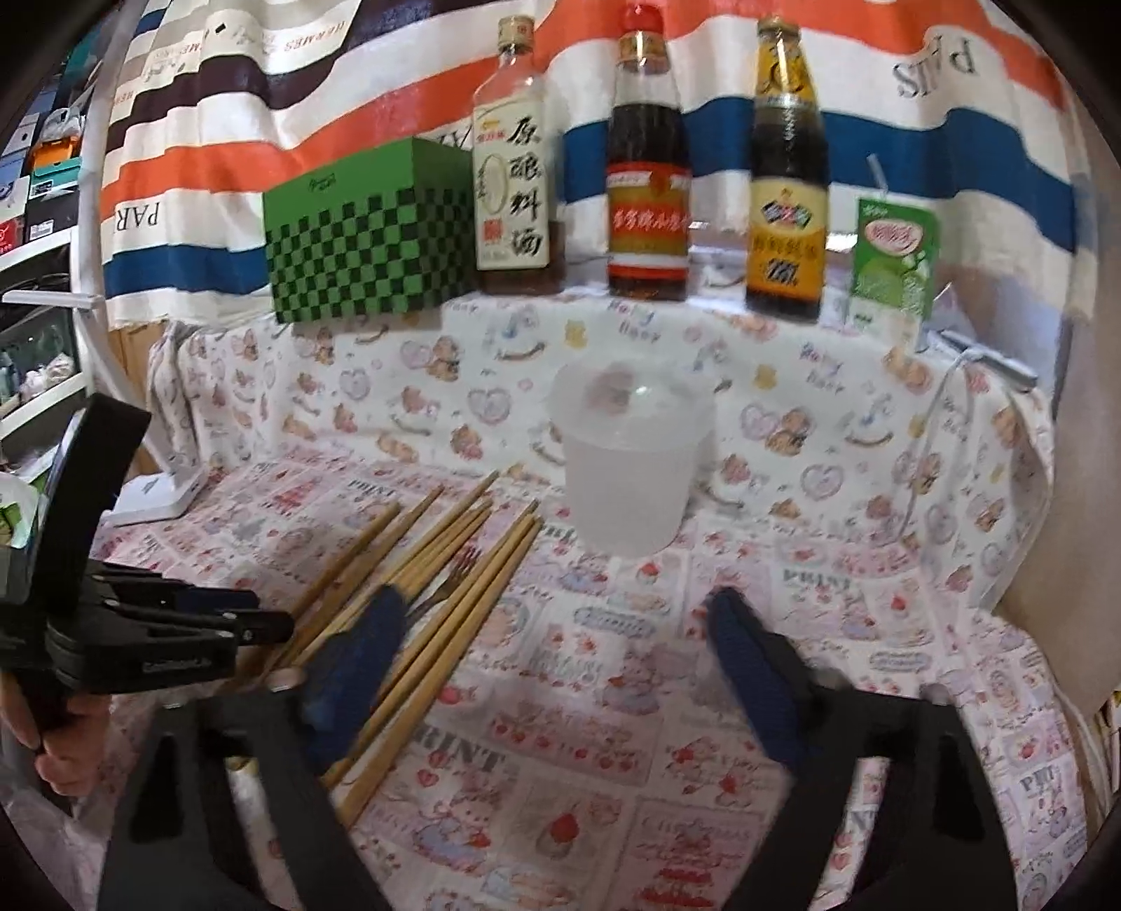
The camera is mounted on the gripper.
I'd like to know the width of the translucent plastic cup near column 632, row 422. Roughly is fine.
8 cm or so.

